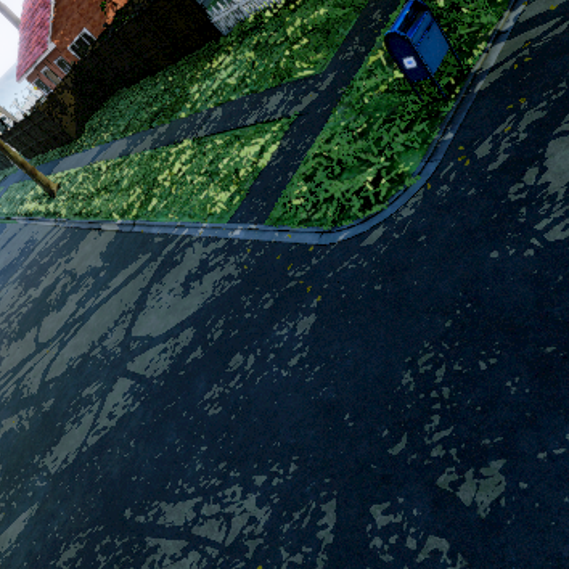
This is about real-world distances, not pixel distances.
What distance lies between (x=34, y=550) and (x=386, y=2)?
12.1 m

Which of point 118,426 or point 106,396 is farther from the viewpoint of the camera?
point 106,396

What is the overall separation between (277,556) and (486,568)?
2029 millimetres

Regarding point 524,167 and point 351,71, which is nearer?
point 524,167

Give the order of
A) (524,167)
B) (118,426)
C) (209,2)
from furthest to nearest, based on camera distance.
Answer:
(209,2) → (118,426) → (524,167)

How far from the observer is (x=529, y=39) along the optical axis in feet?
23.3

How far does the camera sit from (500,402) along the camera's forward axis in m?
4.50

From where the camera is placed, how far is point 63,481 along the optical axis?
845cm

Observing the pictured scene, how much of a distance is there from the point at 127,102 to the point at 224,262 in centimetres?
1757

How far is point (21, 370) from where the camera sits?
12.8 meters

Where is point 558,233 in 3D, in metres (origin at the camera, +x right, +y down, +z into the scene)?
(2.66, -0.50, 5.06)

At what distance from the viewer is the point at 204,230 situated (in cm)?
1046

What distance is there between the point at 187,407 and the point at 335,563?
3380 millimetres

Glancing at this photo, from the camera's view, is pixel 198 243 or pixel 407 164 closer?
pixel 407 164

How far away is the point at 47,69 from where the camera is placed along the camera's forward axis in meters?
37.5

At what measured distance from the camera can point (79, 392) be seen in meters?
9.93

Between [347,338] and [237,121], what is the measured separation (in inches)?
323

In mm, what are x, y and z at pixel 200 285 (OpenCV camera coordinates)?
(-1535, 5, 9240)

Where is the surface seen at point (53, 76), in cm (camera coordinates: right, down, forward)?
(-1751, -1578, 3804)

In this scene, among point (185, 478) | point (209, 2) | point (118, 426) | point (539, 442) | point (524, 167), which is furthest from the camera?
point (209, 2)

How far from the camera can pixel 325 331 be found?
6.41m

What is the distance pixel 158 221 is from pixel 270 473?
8.26 meters

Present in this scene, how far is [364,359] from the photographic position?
5759mm
